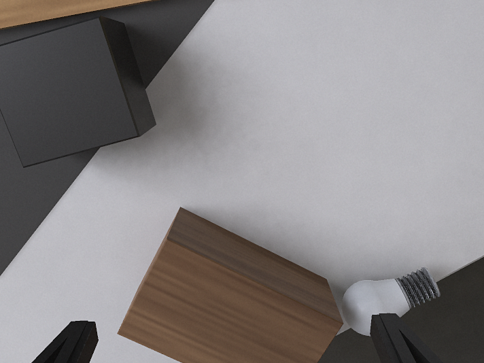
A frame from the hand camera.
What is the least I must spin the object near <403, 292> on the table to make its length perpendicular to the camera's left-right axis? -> Roughly 64°
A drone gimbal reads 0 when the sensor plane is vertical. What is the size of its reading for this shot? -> Roughly 75°
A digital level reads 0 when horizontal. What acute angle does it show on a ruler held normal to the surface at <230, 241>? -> Roughly 0°
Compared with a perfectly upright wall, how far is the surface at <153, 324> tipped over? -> Roughly 90°
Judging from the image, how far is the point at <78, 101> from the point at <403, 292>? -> Roughly 5 inches
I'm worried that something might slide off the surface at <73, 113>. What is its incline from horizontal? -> Roughly 0°
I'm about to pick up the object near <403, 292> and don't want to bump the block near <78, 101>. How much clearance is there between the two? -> Roughly 4 inches
